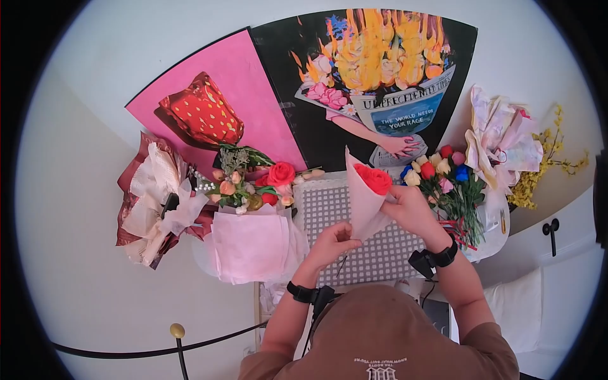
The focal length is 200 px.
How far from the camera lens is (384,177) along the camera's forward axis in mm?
315

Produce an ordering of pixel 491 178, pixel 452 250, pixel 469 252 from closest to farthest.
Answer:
pixel 452 250 < pixel 491 178 < pixel 469 252

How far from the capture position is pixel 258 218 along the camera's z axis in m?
0.65

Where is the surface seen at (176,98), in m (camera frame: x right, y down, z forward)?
(-0.350, -0.259, 0.363)

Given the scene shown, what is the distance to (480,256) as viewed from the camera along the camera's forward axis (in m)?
0.46

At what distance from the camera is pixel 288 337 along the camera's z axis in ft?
1.18

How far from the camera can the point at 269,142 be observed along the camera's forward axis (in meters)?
0.56

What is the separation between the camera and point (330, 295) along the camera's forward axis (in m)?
0.41

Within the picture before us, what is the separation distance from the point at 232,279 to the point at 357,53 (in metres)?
0.72

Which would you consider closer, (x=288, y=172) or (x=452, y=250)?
(x=452, y=250)

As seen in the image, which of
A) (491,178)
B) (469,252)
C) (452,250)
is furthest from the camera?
(469,252)

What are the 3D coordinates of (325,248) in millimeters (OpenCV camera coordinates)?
(31, 111, 426)

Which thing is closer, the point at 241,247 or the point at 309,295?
the point at 309,295

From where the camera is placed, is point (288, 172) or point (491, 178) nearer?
point (491, 178)

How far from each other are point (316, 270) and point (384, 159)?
1.418 feet

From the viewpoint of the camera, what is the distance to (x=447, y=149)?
53.5 centimetres

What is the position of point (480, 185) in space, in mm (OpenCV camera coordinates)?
(563, -45, 468)

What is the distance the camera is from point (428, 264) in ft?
1.05

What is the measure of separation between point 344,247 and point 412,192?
0.20m

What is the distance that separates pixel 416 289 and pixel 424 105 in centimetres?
118.4

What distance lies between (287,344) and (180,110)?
65.4 cm

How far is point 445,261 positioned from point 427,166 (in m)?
0.35

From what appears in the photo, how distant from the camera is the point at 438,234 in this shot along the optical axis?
0.988ft
